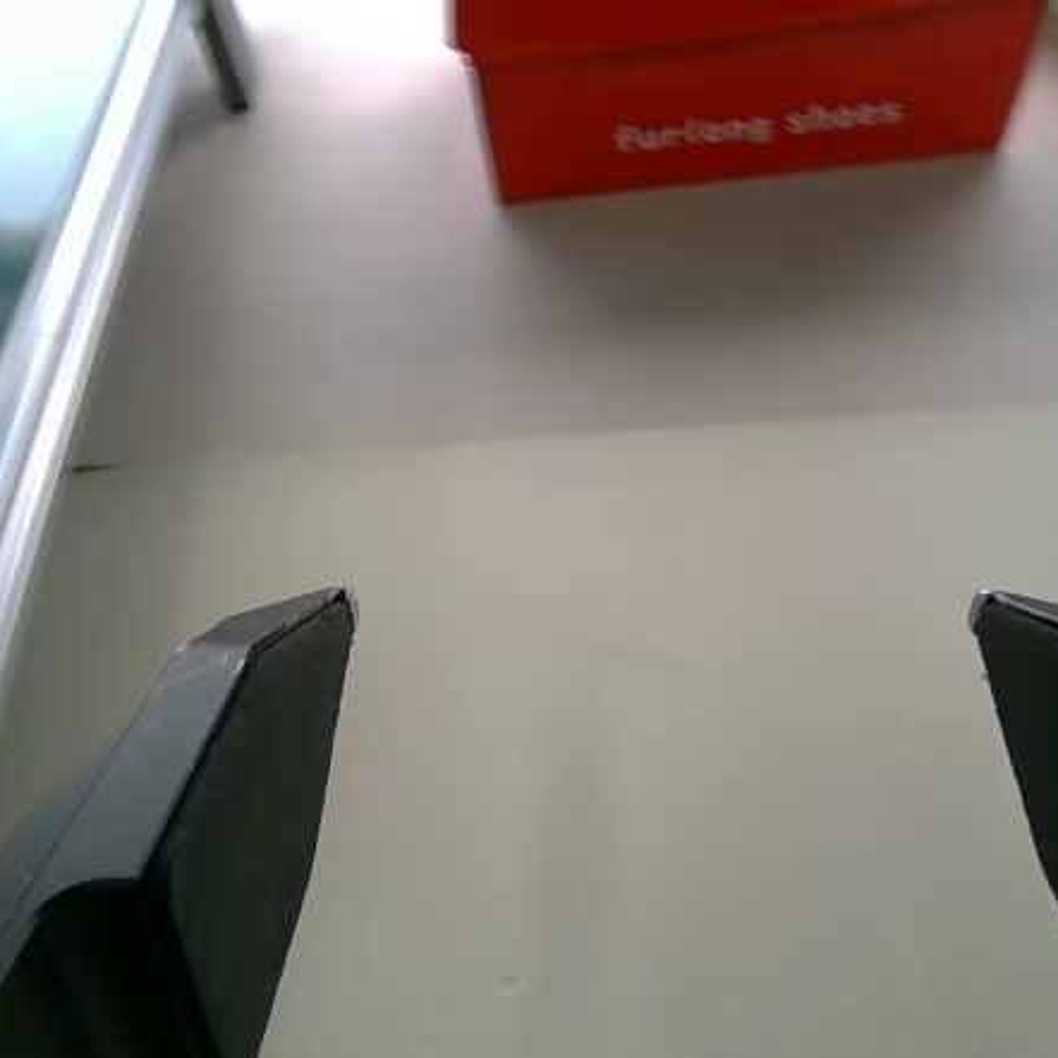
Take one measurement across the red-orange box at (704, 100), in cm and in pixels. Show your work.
True span ~ 19.2 cm
Edges: (482, 100), (1011, 100)
Apparent span = 1011 - 482 = 529 px
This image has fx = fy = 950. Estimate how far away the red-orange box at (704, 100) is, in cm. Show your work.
Depth = focal length * true span / apparent span = 950 * 19.2 / 529 = 34.5 cm
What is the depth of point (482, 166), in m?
0.385
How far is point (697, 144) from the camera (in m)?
0.350
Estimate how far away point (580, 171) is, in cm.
35.6
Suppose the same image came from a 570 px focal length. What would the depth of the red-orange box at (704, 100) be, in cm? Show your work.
Depth = focal length * true span / apparent span = 570 * 19.2 / 529 = 20.7 cm
